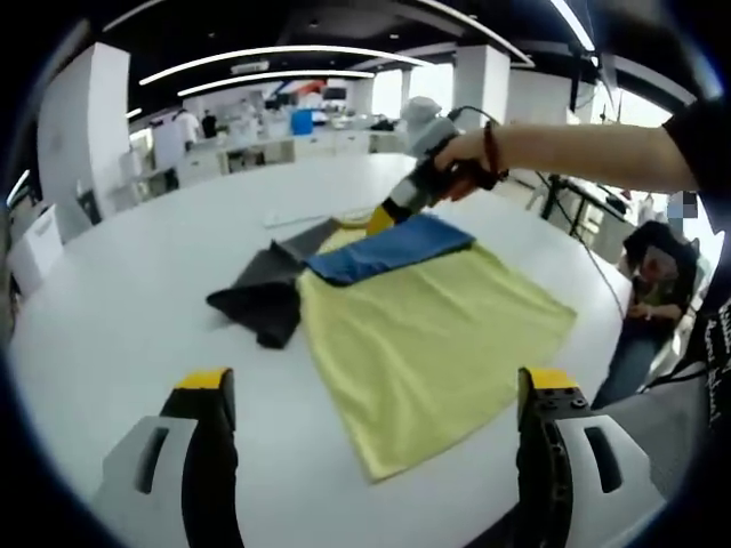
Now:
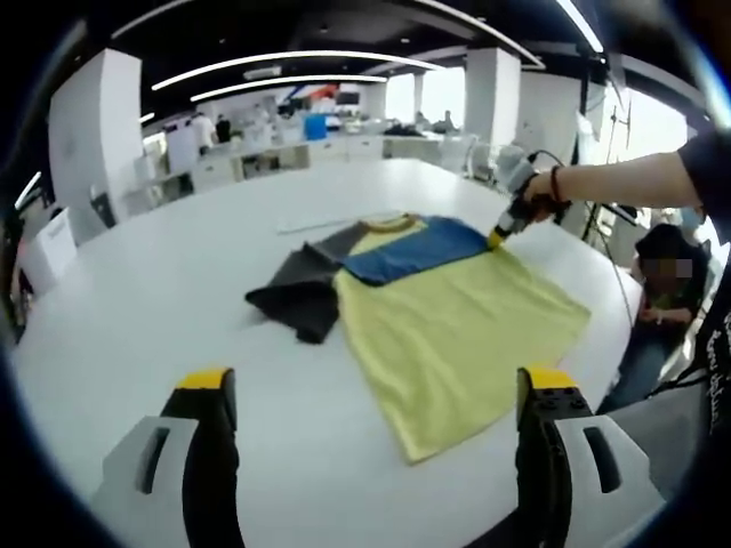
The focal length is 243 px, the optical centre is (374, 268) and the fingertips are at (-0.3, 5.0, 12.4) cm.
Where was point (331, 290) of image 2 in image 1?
[294, 292]
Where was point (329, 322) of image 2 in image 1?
[291, 326]
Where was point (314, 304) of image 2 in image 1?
[277, 306]
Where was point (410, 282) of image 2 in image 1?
[379, 282]
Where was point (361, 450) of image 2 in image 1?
[323, 466]
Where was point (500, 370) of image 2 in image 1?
[475, 377]
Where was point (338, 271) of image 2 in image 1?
[303, 271]
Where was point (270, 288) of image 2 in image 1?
[232, 290]
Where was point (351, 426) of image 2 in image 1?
[312, 440]
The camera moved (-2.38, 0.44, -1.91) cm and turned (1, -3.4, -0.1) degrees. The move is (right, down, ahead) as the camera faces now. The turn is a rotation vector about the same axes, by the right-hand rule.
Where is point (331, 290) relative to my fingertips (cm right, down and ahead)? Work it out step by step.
Match in image 1: (294, 292)
Lens distortion: too large to triangulate
Estimated depth ≈ 32.6 cm
Right of the camera = (x − centre x) × depth ÷ focal length = (331 − 374) × 32.6 ÷ 243 = -5.8 cm
Down from the camera = (y − centre y) × depth ÷ focal length = (290 − 268) × 32.6 ÷ 243 = 3.0 cm
From the fingertips = (right, down, depth) − fingertips = (-5.8, 3.0, 32.6) − (-0.3, 5.0, 12.4) = (-5.5, -2.0, 20.2) cm
If I closed now, would that point be between the fingertips? no
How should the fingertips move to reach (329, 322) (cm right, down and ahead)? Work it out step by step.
Match in image 1: (291, 326)
Lens distortion: too large to triangulate
Estimated depth ≈ 28.4 cm
Right of the camera ≈ -5.4 cm
Down from the camera ≈ 6.6 cm
From the fingertips = (right, down, depth) − fingertips = (-5.4, 6.6, 28.4) − (-0.3, 5.0, 12.4) = (-5.1, 1.6, 16.0) cm
If I closed now, would that point be between the fingertips? no
